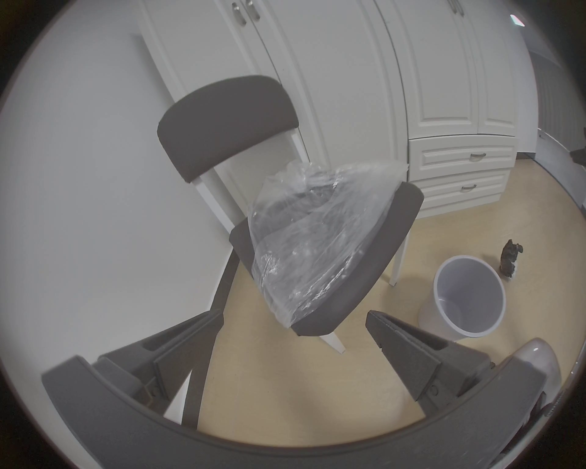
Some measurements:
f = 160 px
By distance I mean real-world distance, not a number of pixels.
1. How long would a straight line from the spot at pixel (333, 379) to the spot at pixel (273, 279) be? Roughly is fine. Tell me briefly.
roughly 20 inches
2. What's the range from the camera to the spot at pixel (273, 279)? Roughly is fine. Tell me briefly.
Depth: 7 inches.
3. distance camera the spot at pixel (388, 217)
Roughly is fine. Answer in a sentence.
Its depth is about 10 inches.
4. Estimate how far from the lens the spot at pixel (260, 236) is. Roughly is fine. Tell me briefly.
Depth: 9 inches.
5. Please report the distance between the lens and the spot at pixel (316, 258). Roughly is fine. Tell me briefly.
Approximately 8 inches.
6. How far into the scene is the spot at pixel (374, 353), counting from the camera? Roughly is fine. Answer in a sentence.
The spot at pixel (374, 353) sits about 17 inches away.
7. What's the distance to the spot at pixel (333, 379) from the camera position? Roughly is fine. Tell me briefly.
16 inches.
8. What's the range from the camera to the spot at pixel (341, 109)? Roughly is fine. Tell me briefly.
Close to 17 inches.
